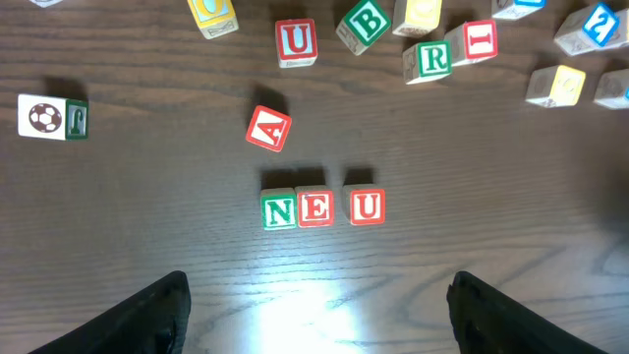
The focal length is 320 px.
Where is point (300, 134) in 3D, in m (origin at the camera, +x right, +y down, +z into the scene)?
(-0.015, -0.039, 0.288)

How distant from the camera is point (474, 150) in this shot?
0.316 m

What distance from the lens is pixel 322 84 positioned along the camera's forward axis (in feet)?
0.934

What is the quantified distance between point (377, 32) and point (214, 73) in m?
0.139

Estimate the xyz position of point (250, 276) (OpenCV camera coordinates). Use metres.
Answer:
(-0.063, 0.093, 0.299)

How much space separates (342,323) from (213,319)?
125 millimetres

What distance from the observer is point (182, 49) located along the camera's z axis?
0.264 m

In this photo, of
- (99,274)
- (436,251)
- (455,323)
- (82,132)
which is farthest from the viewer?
(436,251)

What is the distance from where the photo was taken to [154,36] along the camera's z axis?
0.259 metres

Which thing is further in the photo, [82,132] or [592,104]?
[592,104]

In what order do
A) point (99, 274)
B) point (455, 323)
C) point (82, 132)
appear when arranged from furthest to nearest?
1. point (99, 274)
2. point (82, 132)
3. point (455, 323)

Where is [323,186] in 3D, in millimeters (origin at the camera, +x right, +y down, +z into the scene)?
(6, 8, 288)

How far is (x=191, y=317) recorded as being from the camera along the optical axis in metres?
0.296

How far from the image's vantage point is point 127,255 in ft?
0.917

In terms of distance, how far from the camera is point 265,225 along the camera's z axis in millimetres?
264

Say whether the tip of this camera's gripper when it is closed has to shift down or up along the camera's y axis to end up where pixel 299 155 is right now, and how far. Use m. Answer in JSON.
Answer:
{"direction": "up", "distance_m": 0.053}

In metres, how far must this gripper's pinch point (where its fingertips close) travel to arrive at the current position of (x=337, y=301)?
0.239

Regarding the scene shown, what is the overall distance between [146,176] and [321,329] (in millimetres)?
219

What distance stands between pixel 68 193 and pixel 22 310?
11.1cm

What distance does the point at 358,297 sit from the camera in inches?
12.55

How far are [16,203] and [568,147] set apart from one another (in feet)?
1.703

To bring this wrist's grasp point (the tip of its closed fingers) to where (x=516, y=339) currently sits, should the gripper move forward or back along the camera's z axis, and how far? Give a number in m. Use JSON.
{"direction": "back", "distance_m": 0.035}

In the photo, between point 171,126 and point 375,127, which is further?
point 375,127

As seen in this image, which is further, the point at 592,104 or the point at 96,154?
the point at 592,104

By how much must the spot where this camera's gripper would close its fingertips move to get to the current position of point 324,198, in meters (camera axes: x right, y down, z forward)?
(0.008, -0.017, 0.173)

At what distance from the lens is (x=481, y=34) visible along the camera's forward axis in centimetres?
26.8

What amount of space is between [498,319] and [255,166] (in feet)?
0.793
